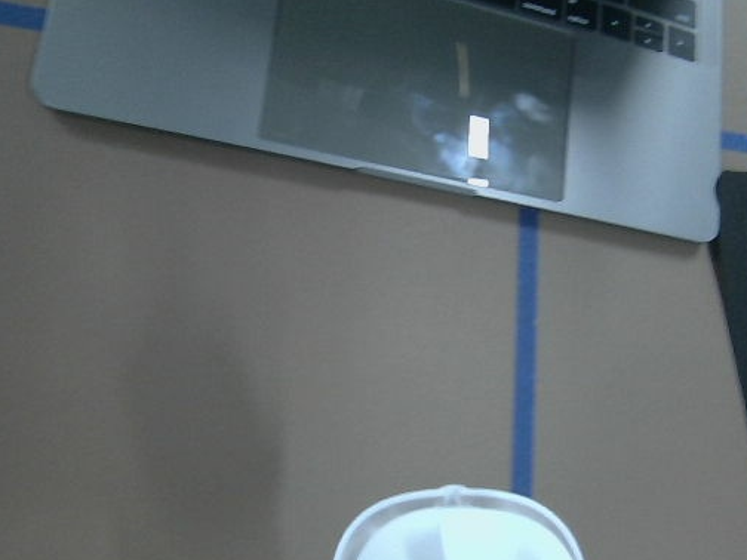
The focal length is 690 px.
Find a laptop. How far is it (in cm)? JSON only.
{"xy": [566, 100], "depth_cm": 32.2}
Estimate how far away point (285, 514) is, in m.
0.265
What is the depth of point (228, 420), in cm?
26.4
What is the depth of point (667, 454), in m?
0.315
